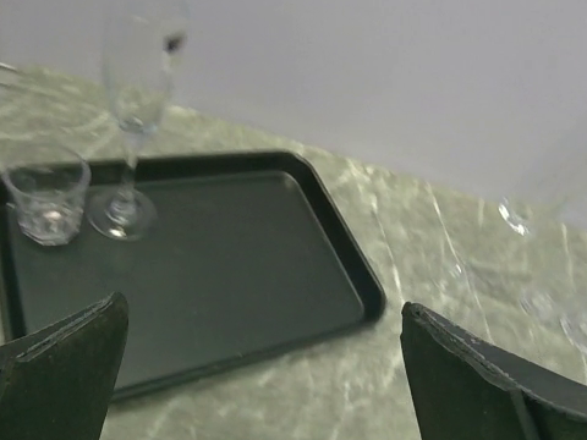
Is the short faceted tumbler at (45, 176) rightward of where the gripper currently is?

no

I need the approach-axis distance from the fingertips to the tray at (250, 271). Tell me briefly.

8.4 inches from the fingertips.

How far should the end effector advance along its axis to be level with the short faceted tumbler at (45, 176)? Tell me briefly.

The short faceted tumbler at (45, 176) is 9.7 inches ahead.

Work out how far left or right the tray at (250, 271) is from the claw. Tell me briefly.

Roughly 1.2 inches left for the tray at (250, 271).

